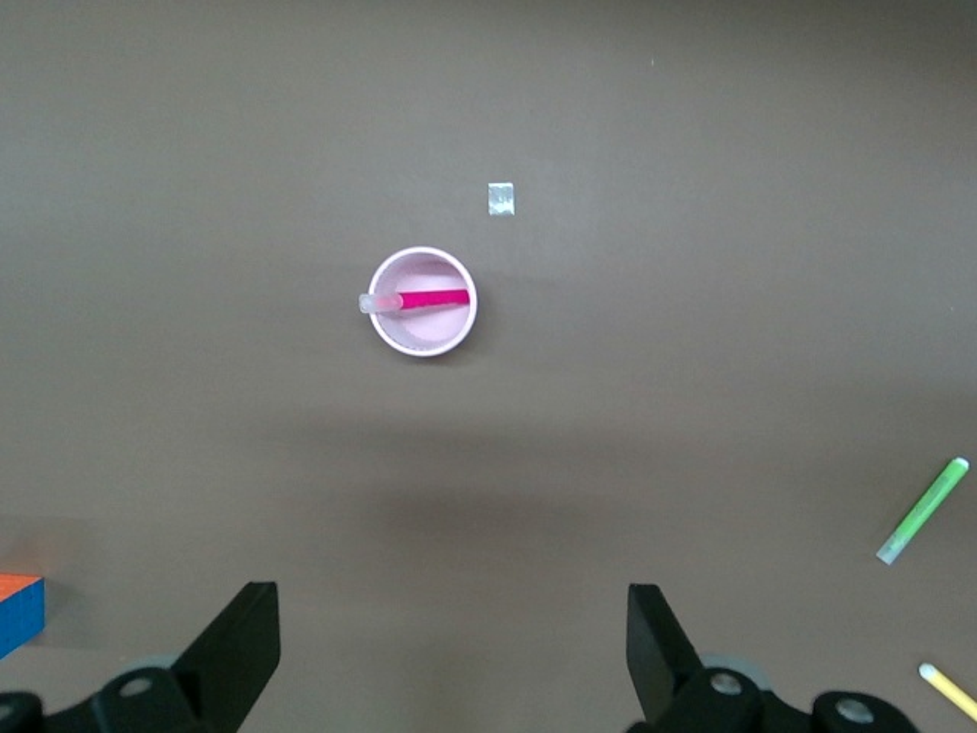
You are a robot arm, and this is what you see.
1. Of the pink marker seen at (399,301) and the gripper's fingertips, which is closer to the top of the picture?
the pink marker seen at (399,301)
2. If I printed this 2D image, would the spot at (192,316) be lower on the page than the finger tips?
no
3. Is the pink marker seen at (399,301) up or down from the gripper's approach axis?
up
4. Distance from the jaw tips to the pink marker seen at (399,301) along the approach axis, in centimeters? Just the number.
38.8
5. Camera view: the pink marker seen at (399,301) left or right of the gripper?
left
